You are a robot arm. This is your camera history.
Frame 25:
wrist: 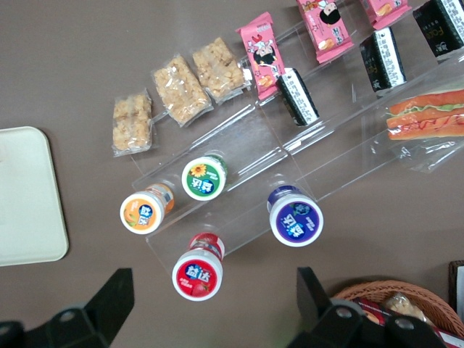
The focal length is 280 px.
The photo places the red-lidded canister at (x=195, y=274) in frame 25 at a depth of 0.303 m.
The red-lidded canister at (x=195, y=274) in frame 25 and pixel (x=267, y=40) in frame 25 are 0.350 m apart.
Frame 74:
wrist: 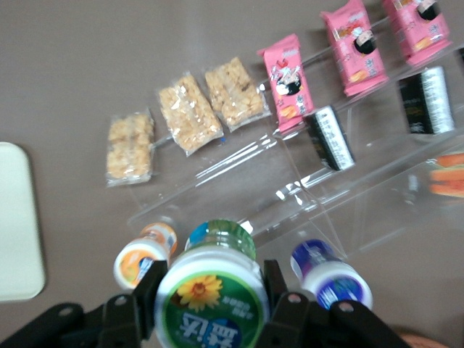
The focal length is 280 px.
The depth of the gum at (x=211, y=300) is 0.123 m.
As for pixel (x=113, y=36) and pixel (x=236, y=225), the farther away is pixel (x=113, y=36).
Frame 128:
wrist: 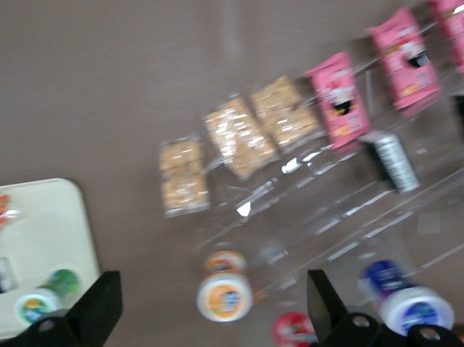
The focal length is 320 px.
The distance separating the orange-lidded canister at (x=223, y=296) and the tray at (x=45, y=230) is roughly 0.351 m.
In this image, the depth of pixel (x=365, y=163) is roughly 0.508 m.
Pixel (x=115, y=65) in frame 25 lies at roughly 0.506 m from the camera.
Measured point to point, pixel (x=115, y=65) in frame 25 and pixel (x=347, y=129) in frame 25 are 0.438 m apart.
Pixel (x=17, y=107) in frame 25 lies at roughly 0.525 m from the camera.
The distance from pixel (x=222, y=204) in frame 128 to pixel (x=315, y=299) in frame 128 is 0.404 m.
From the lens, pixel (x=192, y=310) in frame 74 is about 0.123 m away.
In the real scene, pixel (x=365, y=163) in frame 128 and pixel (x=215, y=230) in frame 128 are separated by 0.270 m, point to point.
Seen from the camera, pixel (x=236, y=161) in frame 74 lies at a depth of 0.457 m.
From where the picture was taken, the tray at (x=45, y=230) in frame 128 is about 0.536 m away.
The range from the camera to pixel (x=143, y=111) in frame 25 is 0.481 m.
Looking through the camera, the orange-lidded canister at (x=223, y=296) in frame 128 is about 0.367 m away.
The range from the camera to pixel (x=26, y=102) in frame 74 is 0.446 m.
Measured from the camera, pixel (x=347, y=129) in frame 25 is 0.502 m away.
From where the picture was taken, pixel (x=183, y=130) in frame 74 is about 0.414 m away.
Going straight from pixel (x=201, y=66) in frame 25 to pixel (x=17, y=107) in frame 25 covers 0.367 m.
